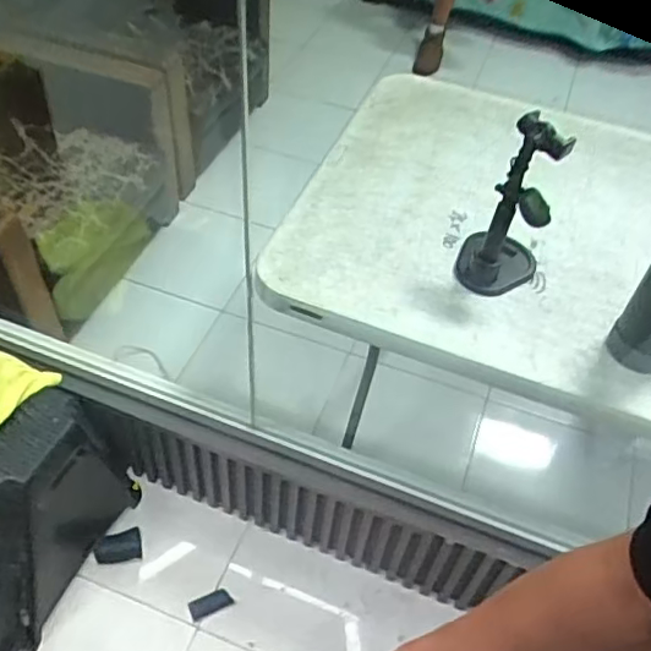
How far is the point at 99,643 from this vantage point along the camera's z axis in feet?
4.403

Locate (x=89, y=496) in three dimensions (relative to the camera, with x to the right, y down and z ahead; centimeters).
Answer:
(-50.8, 36.8, 147.1)

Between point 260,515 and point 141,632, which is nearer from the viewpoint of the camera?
point 141,632

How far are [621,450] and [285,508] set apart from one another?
816 mm

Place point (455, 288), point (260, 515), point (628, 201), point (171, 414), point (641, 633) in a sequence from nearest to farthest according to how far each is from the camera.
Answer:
point (641, 633), point (455, 288), point (628, 201), point (171, 414), point (260, 515)

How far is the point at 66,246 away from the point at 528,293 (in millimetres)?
1061

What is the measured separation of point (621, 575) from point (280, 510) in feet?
3.451

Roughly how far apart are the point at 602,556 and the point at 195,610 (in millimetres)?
1097

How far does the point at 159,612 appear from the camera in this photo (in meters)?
1.388

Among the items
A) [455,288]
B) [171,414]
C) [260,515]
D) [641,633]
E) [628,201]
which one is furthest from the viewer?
[260,515]

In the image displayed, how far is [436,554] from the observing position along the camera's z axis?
4.217 ft

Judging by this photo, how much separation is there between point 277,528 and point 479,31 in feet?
6.538

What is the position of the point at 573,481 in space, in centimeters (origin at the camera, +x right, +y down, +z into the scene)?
(57.3, 36.1, 157.5)

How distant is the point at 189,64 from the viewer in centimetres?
200.0

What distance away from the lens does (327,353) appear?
5.976 feet

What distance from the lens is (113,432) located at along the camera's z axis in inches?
55.09

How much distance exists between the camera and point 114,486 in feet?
4.939

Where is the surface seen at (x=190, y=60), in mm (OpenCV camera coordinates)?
(-396, -776, 1997)

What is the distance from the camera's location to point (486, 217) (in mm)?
1158

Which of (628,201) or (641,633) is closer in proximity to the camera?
(641,633)

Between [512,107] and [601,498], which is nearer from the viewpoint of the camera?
[512,107]

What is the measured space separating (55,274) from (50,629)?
751 millimetres

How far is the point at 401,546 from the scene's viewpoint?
1.331m
